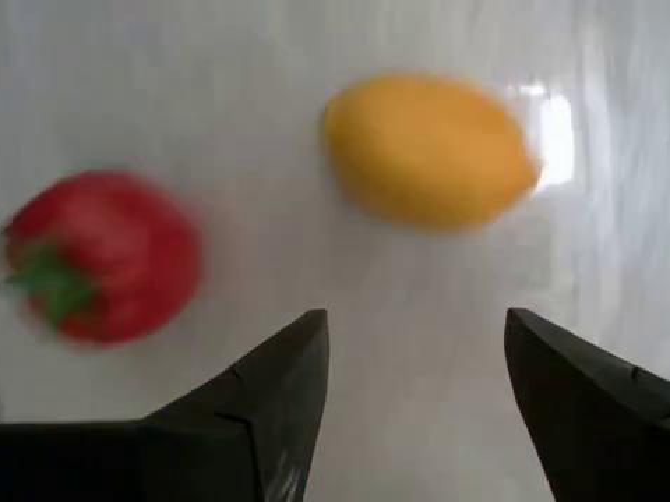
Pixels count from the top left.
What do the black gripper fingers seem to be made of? Black plastic
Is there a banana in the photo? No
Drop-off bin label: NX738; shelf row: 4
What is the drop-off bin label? NX738
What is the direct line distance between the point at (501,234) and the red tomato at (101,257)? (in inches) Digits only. 6
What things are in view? A red tomato with a green top, a yellow lemon and two black gripper fingers are in view on a pale, shiny surface.
